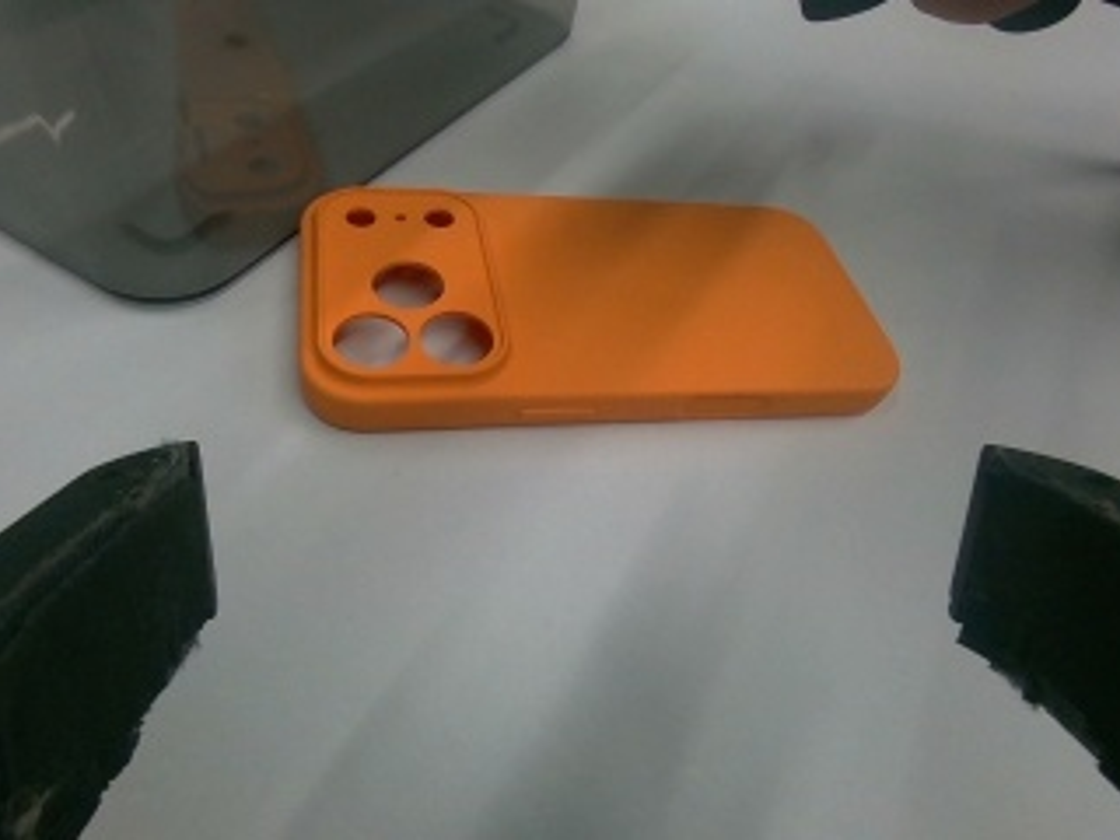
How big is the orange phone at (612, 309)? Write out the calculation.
Real span ≈ 15.2 cm
Edge pixels: (302, 309), (869, 309)
Span in pixels = 869 − 302 = 567 px
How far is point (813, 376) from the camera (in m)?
0.191
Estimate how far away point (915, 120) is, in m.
0.311
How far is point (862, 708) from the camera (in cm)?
15.1
